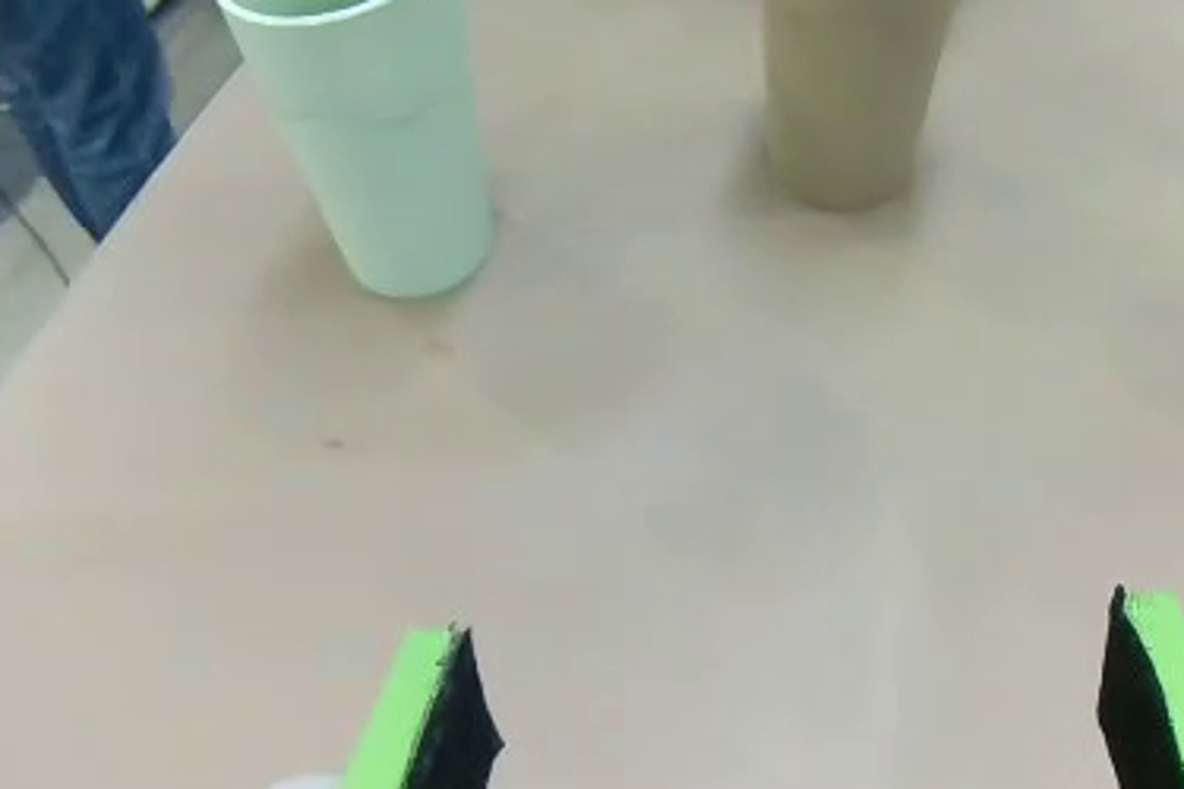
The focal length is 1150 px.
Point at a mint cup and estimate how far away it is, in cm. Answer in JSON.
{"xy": [367, 86], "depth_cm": 38.1}
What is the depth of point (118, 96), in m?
1.184
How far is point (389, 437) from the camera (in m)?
0.444
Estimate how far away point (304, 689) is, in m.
0.379
